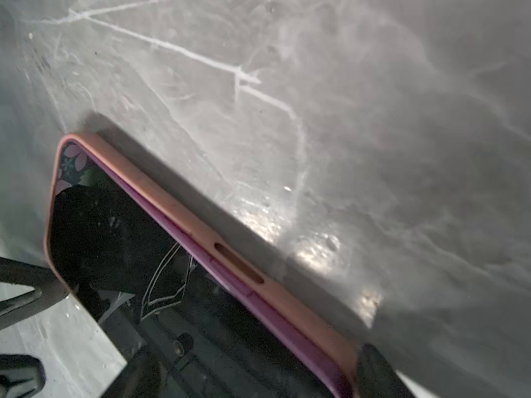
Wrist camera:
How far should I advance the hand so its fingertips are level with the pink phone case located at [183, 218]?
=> 39 mm from the fingertips.
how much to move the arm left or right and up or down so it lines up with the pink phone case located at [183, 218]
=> That's 23 mm left and 20 mm up.
